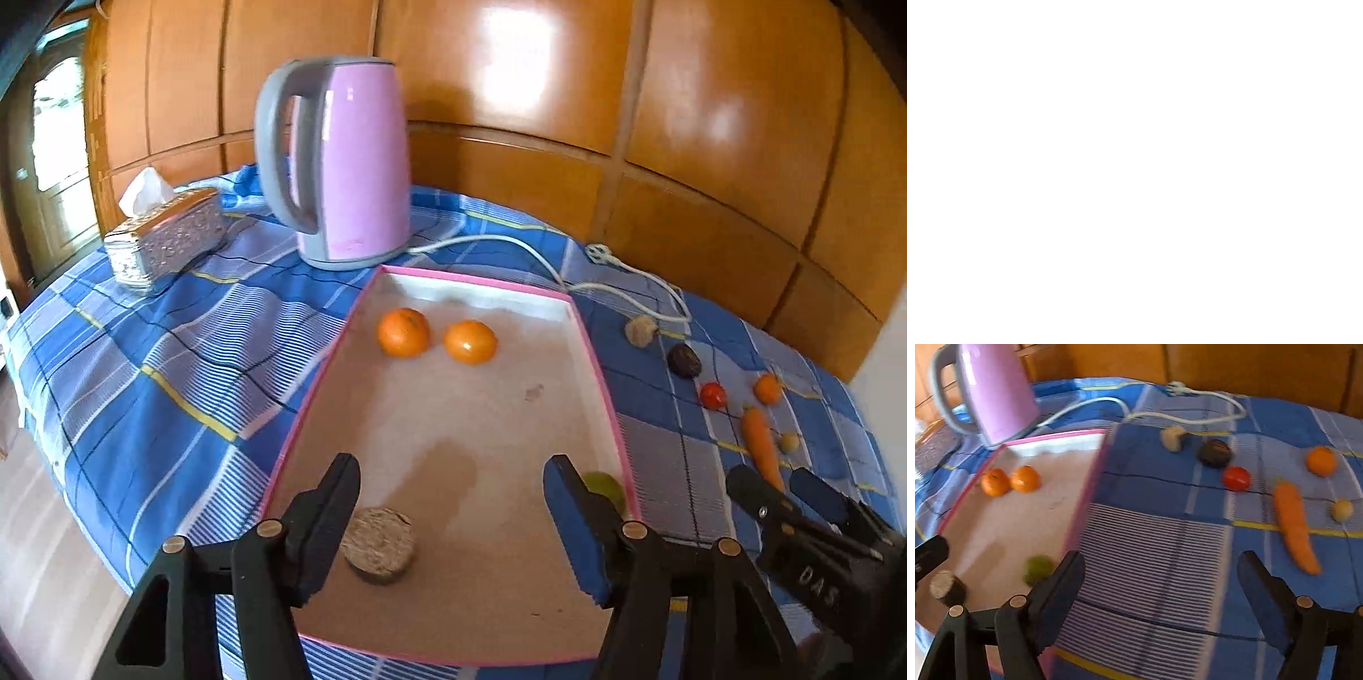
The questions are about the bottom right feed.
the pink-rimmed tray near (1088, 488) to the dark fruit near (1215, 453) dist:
14.9 centimetres
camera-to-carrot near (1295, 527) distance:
18.4 centimetres
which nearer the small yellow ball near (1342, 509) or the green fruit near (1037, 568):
the green fruit
